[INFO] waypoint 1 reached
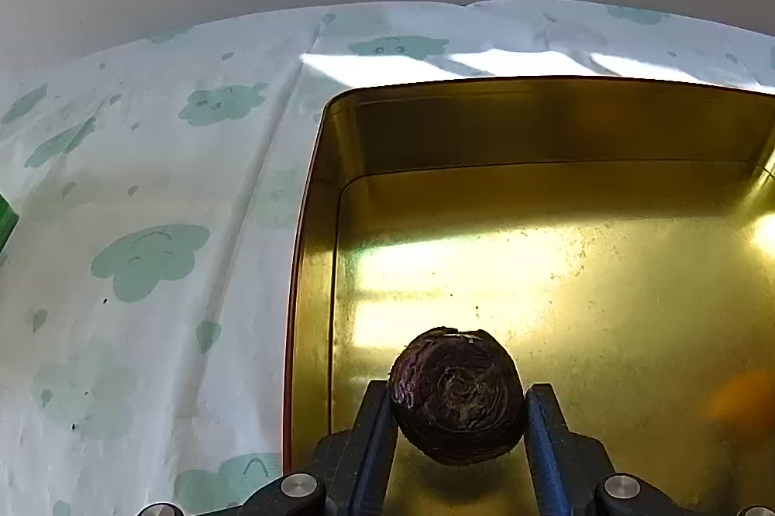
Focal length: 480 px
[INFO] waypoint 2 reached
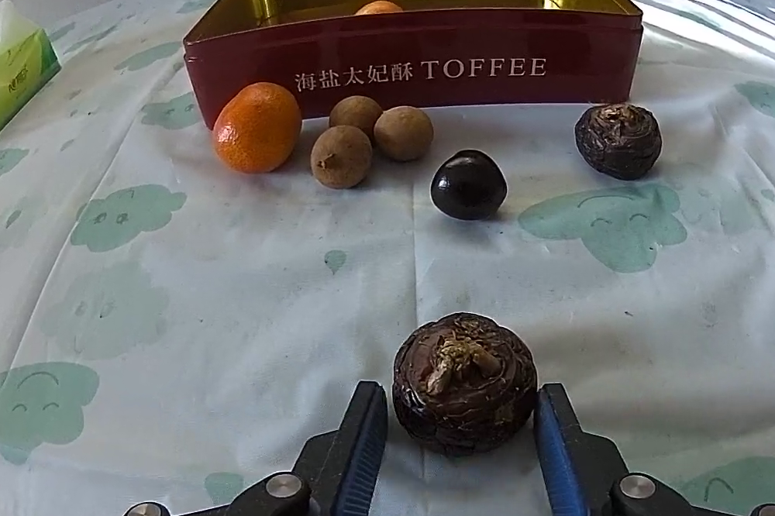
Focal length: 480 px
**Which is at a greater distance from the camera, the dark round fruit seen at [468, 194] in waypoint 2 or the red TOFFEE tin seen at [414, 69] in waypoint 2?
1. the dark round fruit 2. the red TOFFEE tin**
2.

